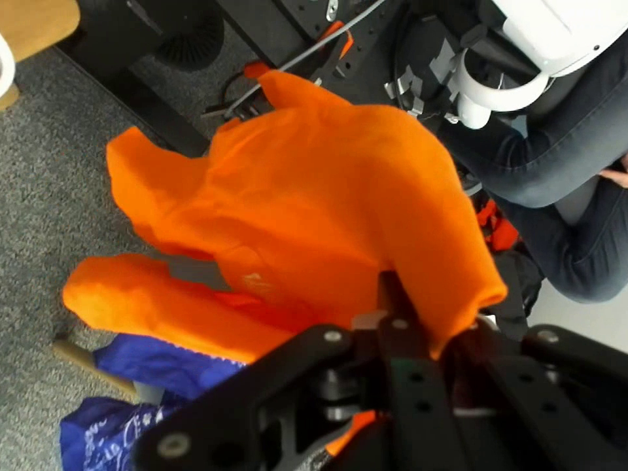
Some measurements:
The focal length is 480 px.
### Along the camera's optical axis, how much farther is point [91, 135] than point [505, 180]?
176 mm

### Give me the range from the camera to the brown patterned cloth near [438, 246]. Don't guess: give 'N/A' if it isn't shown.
N/A

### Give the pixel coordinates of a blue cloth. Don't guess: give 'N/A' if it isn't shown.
[160, 359]

